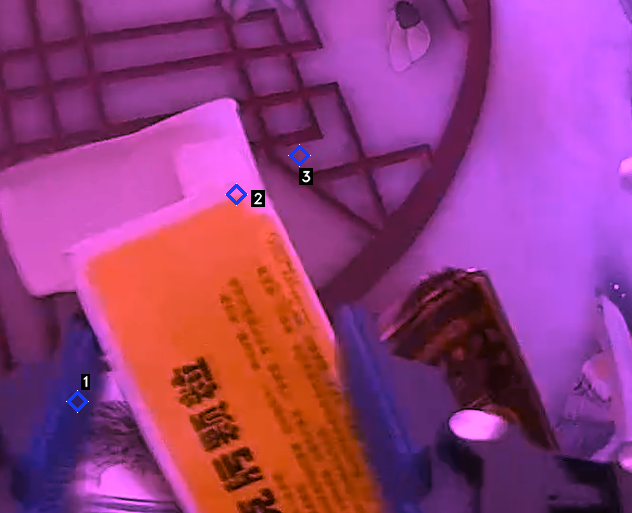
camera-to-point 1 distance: 9.1 cm
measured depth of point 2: 11.4 cm
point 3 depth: 18.2 cm
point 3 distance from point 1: 11.3 cm
